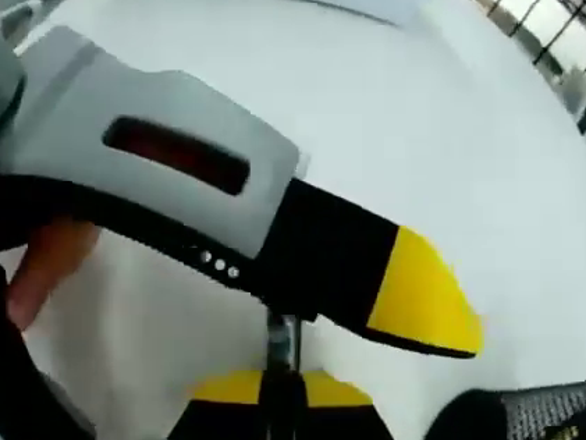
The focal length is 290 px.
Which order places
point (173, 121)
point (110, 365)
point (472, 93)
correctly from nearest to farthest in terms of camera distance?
1. point (173, 121)
2. point (110, 365)
3. point (472, 93)

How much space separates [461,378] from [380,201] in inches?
4.76

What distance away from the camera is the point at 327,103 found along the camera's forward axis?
0.676 ft

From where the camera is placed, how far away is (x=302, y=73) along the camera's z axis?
0.713 feet

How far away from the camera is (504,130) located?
0.284 m

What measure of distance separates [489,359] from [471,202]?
119mm

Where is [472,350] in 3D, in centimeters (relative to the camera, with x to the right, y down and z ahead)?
(4.4, 3.1, 5.8)

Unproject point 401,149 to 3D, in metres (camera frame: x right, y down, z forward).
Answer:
(0.080, -0.053, 0.205)

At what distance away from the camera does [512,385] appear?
0.141 metres

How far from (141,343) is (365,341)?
106 mm

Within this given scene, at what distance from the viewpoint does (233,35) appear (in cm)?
22.4

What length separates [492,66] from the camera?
40.4cm

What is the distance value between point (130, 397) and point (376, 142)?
0.212 meters

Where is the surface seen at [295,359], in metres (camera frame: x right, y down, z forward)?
(0.001, 0.061, 0.118)

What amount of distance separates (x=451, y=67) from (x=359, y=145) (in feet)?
0.857

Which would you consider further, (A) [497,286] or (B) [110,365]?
(A) [497,286]

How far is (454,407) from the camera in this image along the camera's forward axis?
122mm

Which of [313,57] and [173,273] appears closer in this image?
[173,273]

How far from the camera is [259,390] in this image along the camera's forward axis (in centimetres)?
8.6

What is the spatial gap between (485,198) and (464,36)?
0.460 m

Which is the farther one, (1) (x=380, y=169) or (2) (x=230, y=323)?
(1) (x=380, y=169)

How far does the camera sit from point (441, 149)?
220mm

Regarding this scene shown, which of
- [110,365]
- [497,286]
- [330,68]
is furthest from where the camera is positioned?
[330,68]
